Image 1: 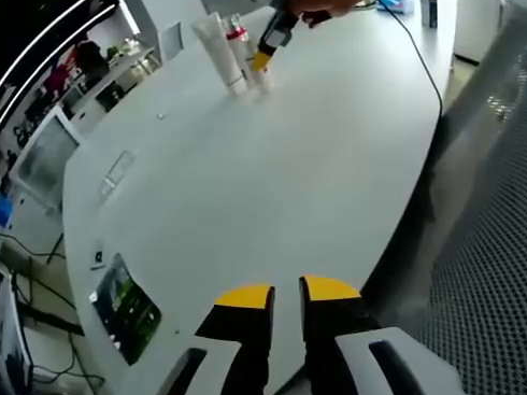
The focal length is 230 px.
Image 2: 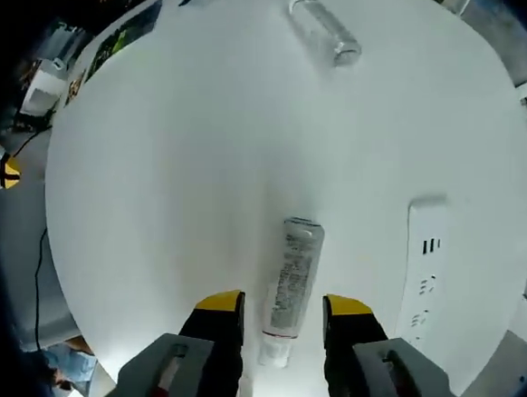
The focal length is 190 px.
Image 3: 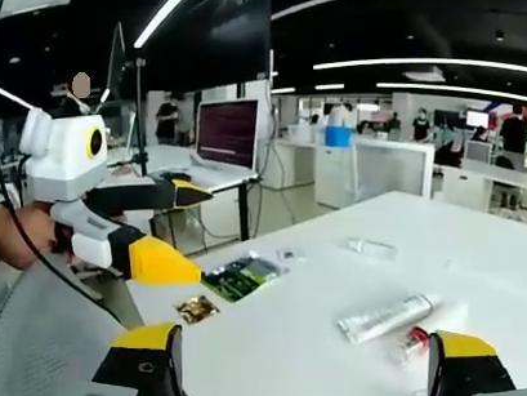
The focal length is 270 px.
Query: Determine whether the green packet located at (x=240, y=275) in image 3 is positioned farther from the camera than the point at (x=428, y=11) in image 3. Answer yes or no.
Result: no
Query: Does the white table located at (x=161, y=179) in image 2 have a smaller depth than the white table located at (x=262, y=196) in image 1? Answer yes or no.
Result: yes
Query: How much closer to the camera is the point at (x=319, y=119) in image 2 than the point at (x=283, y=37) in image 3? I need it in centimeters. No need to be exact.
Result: 428
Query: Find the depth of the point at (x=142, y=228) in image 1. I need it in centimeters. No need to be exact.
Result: 33
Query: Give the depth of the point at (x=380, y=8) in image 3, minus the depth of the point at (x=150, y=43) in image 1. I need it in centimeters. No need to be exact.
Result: 55
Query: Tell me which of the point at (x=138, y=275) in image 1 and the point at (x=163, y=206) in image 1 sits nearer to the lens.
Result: point at (x=138, y=275) in image 1
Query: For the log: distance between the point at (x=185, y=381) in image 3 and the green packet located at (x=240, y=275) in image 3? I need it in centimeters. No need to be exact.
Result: 27
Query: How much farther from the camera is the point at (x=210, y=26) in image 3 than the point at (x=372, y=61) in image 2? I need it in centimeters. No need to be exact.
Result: 64
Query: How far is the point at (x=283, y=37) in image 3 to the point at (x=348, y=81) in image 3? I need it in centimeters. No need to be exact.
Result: 181
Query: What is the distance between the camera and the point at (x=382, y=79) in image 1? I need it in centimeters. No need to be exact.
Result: 33
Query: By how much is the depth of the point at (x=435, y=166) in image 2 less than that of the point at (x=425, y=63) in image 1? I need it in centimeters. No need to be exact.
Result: 20
